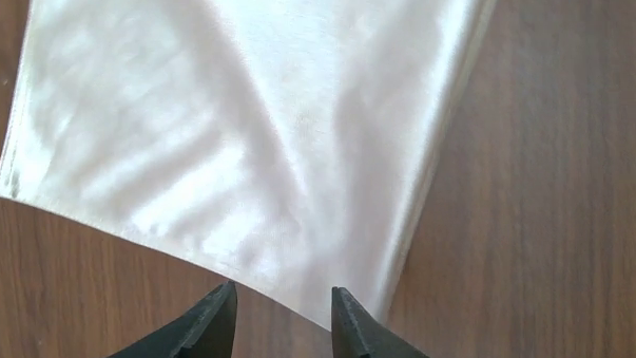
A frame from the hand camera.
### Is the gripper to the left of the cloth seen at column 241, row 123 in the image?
No

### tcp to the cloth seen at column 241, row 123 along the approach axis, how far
Moving straight along its axis, the tool tip reaches the level of the cloth seen at column 241, row 123 after 10.9 centimetres.

